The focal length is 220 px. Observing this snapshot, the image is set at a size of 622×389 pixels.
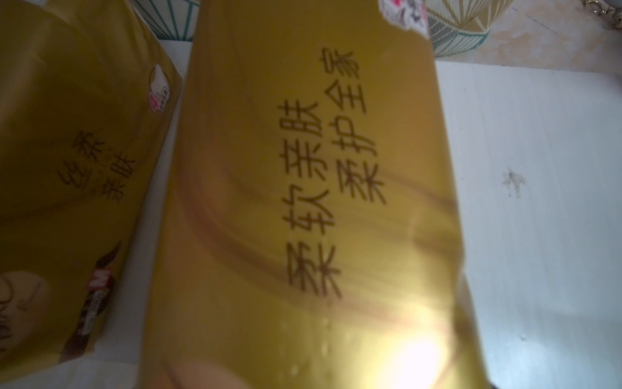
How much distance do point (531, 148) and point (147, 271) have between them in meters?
0.25

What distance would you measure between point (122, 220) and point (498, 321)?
0.20 meters

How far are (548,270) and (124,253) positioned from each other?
9.14 inches

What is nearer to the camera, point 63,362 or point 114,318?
point 63,362

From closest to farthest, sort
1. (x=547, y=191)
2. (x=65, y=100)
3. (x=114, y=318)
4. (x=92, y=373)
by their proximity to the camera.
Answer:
(x=65, y=100) → (x=114, y=318) → (x=547, y=191) → (x=92, y=373)

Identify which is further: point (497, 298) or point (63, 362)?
point (497, 298)

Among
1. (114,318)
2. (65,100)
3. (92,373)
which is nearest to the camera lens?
(65,100)

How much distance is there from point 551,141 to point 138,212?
0.867 ft

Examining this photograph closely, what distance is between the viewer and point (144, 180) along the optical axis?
0.414ft

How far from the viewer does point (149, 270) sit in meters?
0.12

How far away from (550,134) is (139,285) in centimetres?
27.1

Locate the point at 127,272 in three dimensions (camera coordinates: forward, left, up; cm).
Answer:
(11.9, 10.2, -4.1)

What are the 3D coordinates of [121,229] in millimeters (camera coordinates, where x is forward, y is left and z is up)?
(113, 100, -18)

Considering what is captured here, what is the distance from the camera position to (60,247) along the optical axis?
87mm

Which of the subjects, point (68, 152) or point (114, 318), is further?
point (114, 318)

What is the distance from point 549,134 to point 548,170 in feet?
0.09

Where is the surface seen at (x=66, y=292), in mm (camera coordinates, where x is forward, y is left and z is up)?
(91, 103, -39)

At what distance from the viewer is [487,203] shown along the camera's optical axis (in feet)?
0.44

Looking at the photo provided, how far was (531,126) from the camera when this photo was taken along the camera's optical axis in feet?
0.49

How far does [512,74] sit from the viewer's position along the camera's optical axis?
0.16 meters

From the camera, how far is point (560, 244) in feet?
0.41

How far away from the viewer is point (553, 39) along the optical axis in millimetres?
268

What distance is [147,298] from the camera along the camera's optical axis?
0.380ft
